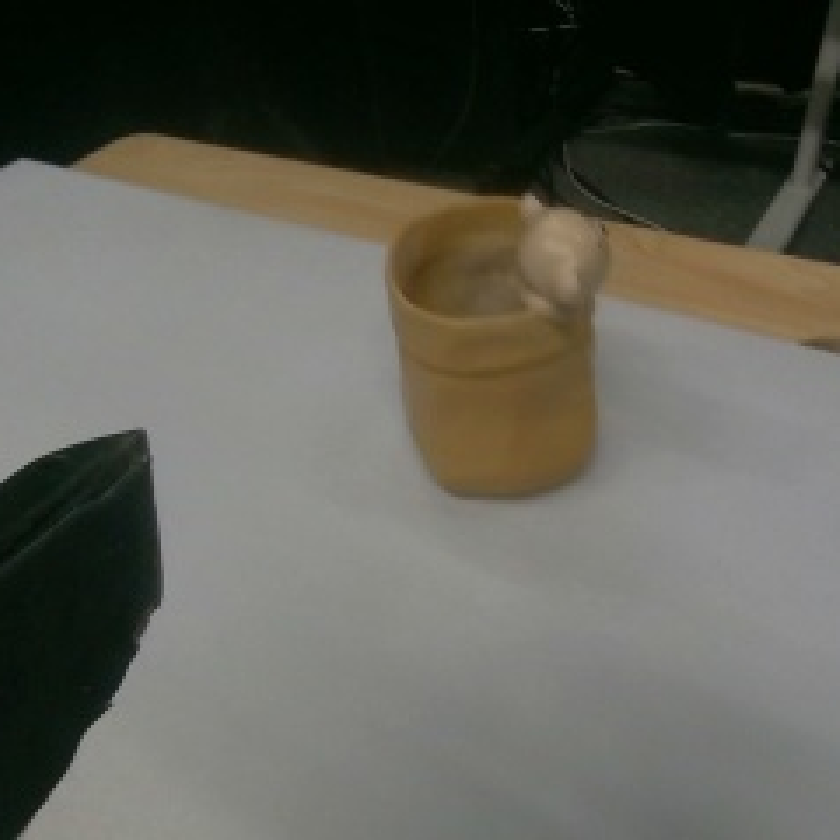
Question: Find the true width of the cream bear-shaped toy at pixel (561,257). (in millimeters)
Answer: About 25 millimeters.

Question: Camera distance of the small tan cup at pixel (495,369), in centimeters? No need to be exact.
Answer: About 24 centimeters.

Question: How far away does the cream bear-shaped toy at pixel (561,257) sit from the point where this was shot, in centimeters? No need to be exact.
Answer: About 22 centimeters.

